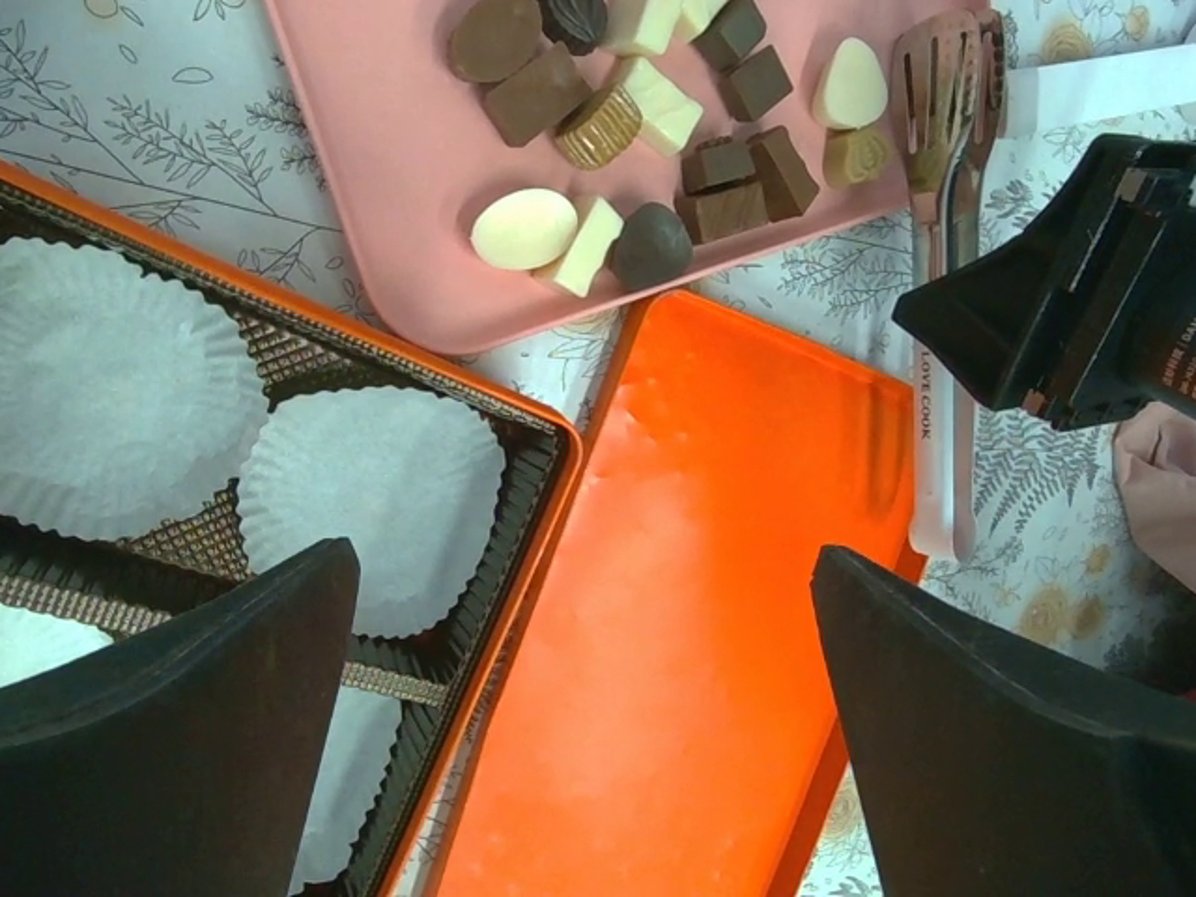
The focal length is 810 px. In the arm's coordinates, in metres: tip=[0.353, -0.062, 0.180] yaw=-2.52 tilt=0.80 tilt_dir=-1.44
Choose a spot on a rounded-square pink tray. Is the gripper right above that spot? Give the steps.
Rounded-square pink tray: pixel (417, 159)
Where the gripper would land: (405, 434)
Gap right in the picture: about 0.010 m
Gap up in the picture: about 0.096 m
Picture right, in the arm's axes = (cos(yaw), sin(yaw)) = (cos(-2.52), sin(-2.52)) = (-0.813, -0.582)
Picture up, in the arm's axes = (-sin(yaw), cos(yaw)) = (0.582, -0.813)
Move = gap right * picture right + gap up * picture up = 0.010 * (-0.813, -0.582) + 0.096 * (0.582, -0.813) = (0.048, -0.084) m
New position = tip + move = (0.353, -0.062) + (0.048, -0.084) = (0.401, -0.146) m
Length of the move = sqrt(0.048^2 + (-0.084)^2) = 0.097 m
Lined up (within 0.02 m)? 0.097 >= 0.02, so no
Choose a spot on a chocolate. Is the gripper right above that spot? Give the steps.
Chocolate: pixel (539, 98)
Where the gripper would land: (405, 434)
Gap right in the picture: about 0.050 m
Gap up in the picture: about 0.118 m
Picture right, in the arm's axes = (cos(yaw), sin(yaw)) = (cos(-2.52), sin(-2.52)) = (-0.813, -0.582)
Picture up, in the arm's axes = (-sin(yaw), cos(yaw)) = (0.582, -0.813)
Move = gap right * picture right + gap up * picture up = 0.050 * (-0.813, -0.582) + 0.118 * (0.582, -0.813) = (0.028, -0.125) m
New position = tip + move = (0.353, -0.062) + (0.028, -0.125) = (0.381, -0.187) m
Length of the move = sqrt(0.028^2 + (-0.125)^2) = 0.128 m
Lined up (within 0.02 m)? 0.128 >= 0.02, so no
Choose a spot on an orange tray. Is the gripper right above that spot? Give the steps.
Orange tray: pixel (658, 761)
Where the gripper would land: (405, 434)
Gap right in the picture: about 0.118 m
Gap up in the picture: about -0.170 m
Picture right, in the arm's axes = (cos(yaw), sin(yaw)) = (cos(-2.52), sin(-2.52)) = (-0.813, -0.582)
Picture up, in the arm's axes = (-sin(yaw), cos(yaw)) = (0.582, -0.813)
Move = gap right * picture right + gap up * picture up = 0.118 * (-0.813, -0.582) + (-0.170) * (0.582, -0.813) = (-0.195, 0.070) m
New position = tip + move = (0.353, -0.062) + (-0.195, 0.070) = (0.158, 0.008) m
Length of the move = sqrt((-0.195)^2 + 0.070^2) = 0.207 m
Lined up (within 0.02 m)? 0.207 >= 0.02, so no
